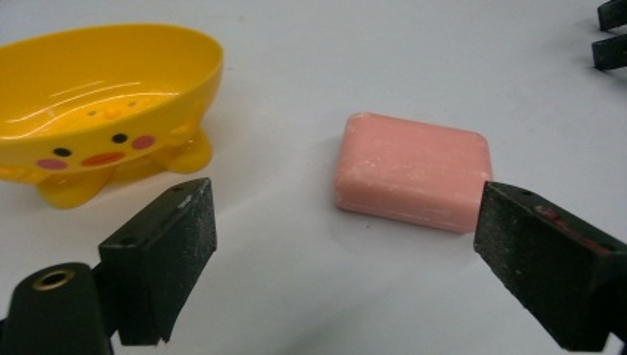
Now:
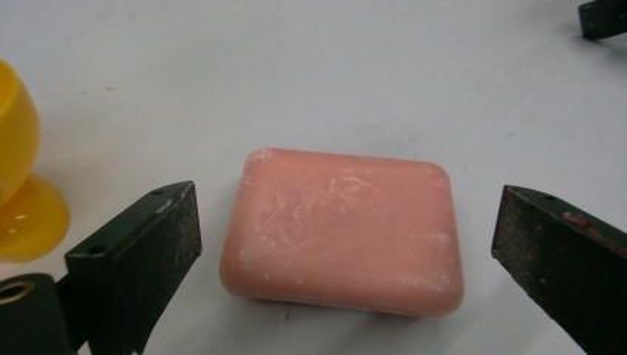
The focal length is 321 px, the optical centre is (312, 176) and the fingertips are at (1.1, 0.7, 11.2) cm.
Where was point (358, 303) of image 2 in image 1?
[425, 210]
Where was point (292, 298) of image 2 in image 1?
[380, 204]
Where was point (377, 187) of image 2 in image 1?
[441, 142]
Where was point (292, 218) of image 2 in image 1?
[385, 152]
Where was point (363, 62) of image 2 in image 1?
[422, 68]
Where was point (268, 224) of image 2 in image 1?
[369, 154]
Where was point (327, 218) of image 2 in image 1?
[408, 155]
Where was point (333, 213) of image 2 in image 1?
[412, 153]
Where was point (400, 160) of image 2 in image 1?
[455, 129]
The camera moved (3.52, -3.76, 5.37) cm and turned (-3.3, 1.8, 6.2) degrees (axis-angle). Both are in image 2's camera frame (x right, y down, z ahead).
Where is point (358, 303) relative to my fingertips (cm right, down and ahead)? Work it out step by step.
In image 1: (425, 210)
Lens distortion: small
With the camera's turn undone = (425, 210) rotated by (3.3, -1.8, -6.2) degrees = (415, 180)
Disparity in y = 180 - 303 = -123 px
Pixels from centre = 180 - 176 = 4 px
Depth = (focal length · move down - pixels from centre · move ahead) / disparity = (321 · (-3.76) - 4 · 5.37) / (-123) = (-1206.96 - 21.48) / (-123) = -1228.44 / (-123) = 10.0 cm
Right of the camera = (x - centre x) · depth / focal length = (358 - 312) · 10.0 / 321 = 1.4 cm
Down from the camera = (y - centre y) · depth / focal length = (303 - 176) · 10.0 / 321 = 4.0 cm
From the fingertips = (right, down, depth) - fingertips = (1.4, 4.0, 10.0) - (1.1, 0.7, 11.2) = (0.3, 3.3, -1.2) cm
Between the fingers? no
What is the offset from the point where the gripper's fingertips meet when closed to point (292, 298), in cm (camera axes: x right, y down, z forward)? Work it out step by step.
In image 1: (380, 204)
Lens distortion: small
With the camera's turn undone = (380, 204) rotated by (3.3, -1.8, -6.2) degrees = (371, 178)
Disparity in y = 178 - 298 = -120 px
Pixels from centre = 178 - 176 = 2 px
Depth = (focal length · move down - pixels from centre · move ahead) / disparity = (321 · (-3.76) - 2 · 5.37) / (-120) = (-1206.96 - 10.74) / (-120) = -1217.7 / (-120) = 10.1 cm
Right of the camera = (x - centre x) · depth / focal length = (292 - 312) · 10.1 / 321 = -0.6 cm
Down from the camera = (y - centre y) · depth / focal length = (298 - 176) · 10.1 / 321 = 3.8 cm
From the fingertips = (right, down, depth) - fingertips = (-0.6, 3.8, 10.1) - (1.1, 0.7, 11.2) = (-1.7, 3.1, -1.1) cm
Between the fingers? no
